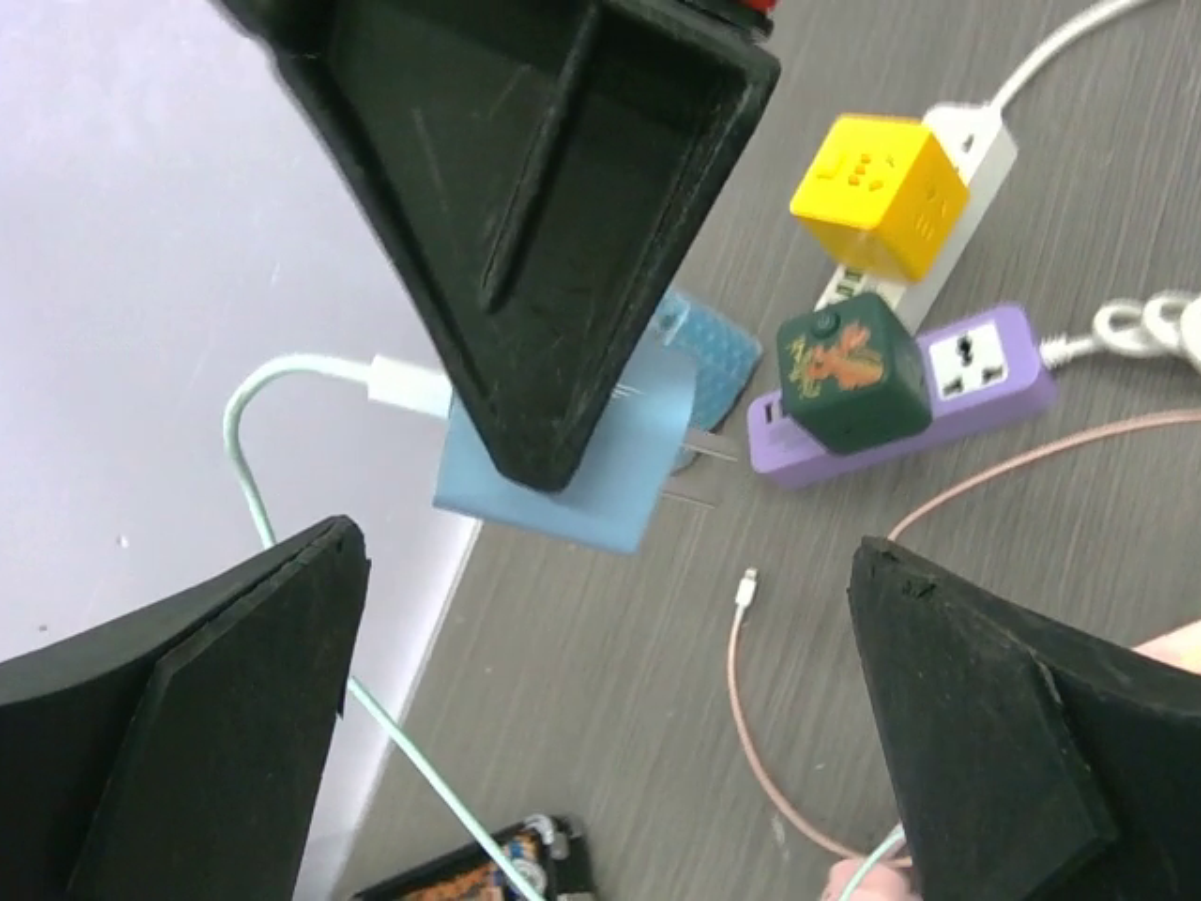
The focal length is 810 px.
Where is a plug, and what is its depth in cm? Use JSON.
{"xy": [854, 393], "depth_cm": 37.5}
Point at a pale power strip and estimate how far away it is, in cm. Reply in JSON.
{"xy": [971, 126], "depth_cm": 45.3}
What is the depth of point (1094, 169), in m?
0.430
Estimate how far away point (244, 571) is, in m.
0.117
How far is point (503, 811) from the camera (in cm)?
53.7
